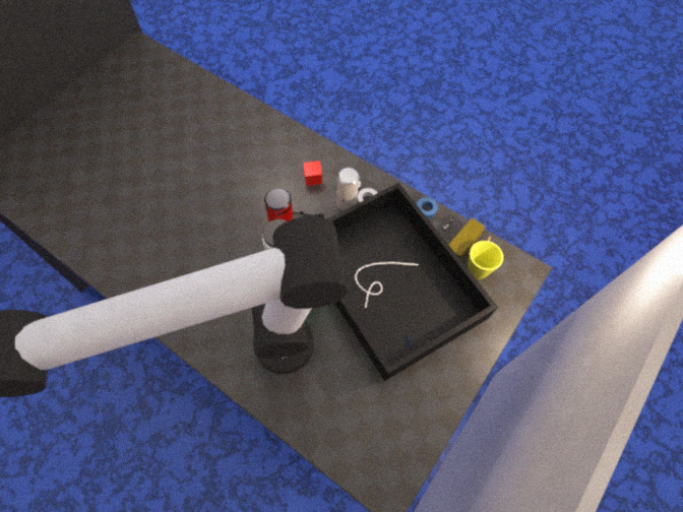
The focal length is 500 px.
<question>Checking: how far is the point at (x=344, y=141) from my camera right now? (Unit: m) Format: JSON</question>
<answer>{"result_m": 2.55}</answer>
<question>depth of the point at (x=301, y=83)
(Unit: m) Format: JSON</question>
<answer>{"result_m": 2.72}</answer>
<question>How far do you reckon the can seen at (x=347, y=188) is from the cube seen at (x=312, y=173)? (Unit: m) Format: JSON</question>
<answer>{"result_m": 0.15}</answer>
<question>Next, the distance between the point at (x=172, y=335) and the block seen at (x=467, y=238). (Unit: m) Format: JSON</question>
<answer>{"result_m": 0.76}</answer>
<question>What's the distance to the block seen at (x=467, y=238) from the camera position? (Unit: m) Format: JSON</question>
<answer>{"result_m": 1.27}</answer>
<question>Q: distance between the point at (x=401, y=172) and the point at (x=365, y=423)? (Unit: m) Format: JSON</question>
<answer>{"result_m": 1.58}</answer>
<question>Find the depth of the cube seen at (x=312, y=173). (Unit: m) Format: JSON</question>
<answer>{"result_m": 1.36}</answer>
